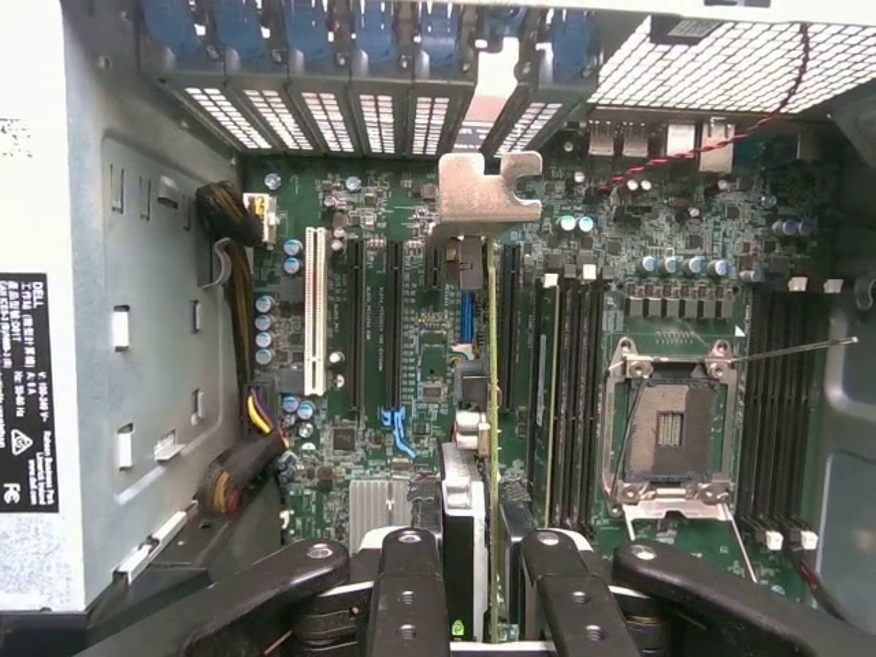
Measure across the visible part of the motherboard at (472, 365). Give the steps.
True span: about 31.5 cm
Edges: (256, 362), (819, 370)
Apparent span = sqrt((819 - 256)^2 + (370 - 362)^2) = 563 px
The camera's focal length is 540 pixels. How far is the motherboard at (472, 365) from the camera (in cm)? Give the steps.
Distance = focal length * true span / apparent span = 540 * 31.5 / 563 = 30.2 cm
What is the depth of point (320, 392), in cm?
27.8
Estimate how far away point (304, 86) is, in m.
0.182
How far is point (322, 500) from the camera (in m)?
0.296
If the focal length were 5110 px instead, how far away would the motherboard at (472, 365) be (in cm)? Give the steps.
Distance = focal length * true span / apparent span = 5110 * 31.5 / 563 = 285.9 cm
